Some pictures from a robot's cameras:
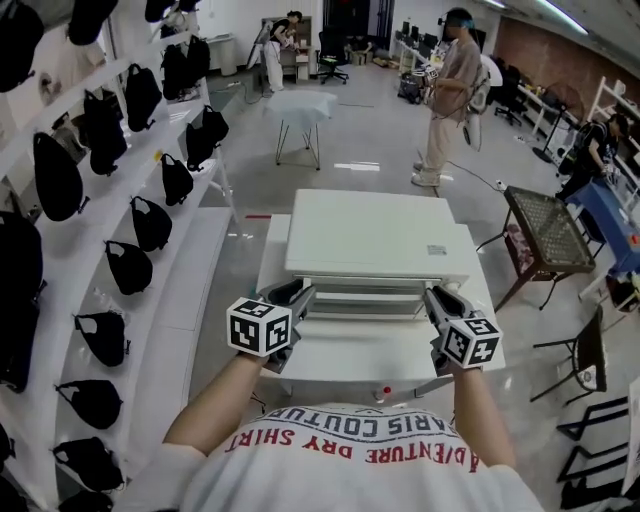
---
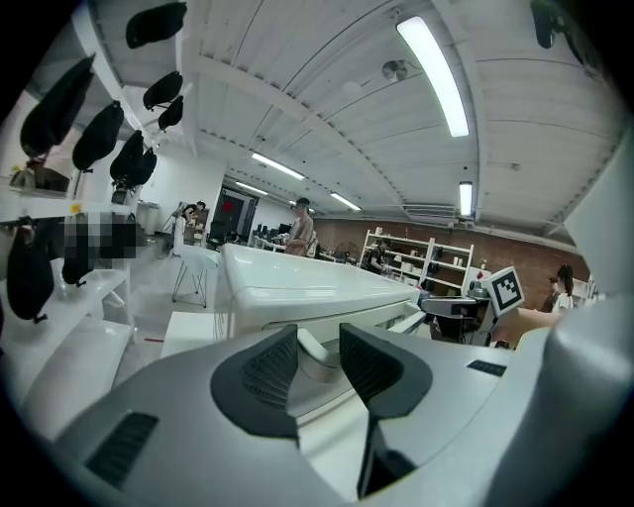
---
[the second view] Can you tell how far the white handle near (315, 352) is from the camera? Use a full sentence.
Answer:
The estimated depth of the white handle near (315, 352) from the camera is 10 cm.
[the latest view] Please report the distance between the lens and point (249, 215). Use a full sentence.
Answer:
Point (249, 215) lies at roughly 468 cm from the camera.
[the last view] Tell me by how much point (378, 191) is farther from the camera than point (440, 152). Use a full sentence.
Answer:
The depth gap between point (440, 152) and the farther point (378, 191) is 195 cm.
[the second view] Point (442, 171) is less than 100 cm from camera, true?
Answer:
nope
